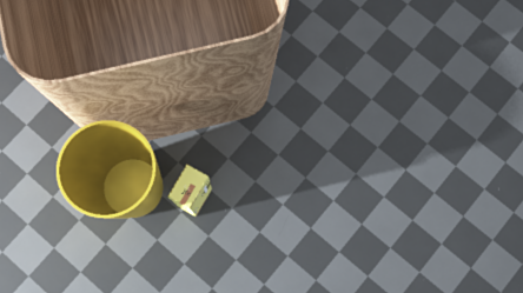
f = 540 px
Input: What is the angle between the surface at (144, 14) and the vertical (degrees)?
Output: 90
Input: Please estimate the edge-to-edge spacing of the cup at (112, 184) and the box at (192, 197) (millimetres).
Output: 11
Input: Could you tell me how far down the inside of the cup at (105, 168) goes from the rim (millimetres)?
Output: 106
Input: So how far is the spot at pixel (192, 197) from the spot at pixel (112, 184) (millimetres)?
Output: 110
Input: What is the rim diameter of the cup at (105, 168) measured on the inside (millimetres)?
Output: 68
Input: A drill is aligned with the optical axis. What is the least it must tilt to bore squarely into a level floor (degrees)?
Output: 12
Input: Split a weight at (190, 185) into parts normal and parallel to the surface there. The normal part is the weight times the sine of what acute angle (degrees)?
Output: 90
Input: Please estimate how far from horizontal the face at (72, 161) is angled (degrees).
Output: 86
